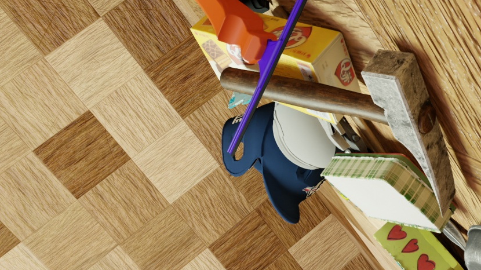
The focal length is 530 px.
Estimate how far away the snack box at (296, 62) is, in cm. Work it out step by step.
Edge pixels: (200, 19), (360, 91)
Physical size across the line of sight: about 23.5 cm
Size in the image = sqrt((360 - 200)^2 + (91 - 19)^2) = 175 px
Distance = focal length * physical size / size in the image = 530 * 23.5 / 175 = 71.2 cm
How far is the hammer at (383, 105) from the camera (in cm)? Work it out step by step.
Edge pixels: (223, 69), (452, 202)
Physical size across the line of sight: about 31.2 cm
Size in the image = sqrt((452 - 223)^2 + (202 - 69)^2) = 265 px
Distance = focal length * physical size / size in the image = 530 * 31.2 / 265 = 62.4 cm
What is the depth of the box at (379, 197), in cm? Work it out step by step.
Edge pixels: (341, 153), (438, 232)
Physical size across the line of sight: about 18.0 cm
Size in the image = sqrt((438 - 341)^2 + (232 - 153)^2) = 125 px
Distance = focal length * physical size / size in the image = 530 * 18.0 / 125 = 76.3 cm
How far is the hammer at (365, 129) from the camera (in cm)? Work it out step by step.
Edge pixels: (309, 11), (406, 154)
Physical size across the line of sight: about 26.0 cm
Size in the image = sqrt((406 - 309)^2 + (154 - 11)^2) = 173 px
Distance = focal length * physical size / size in the image = 530 * 26.0 / 173 = 79.7 cm
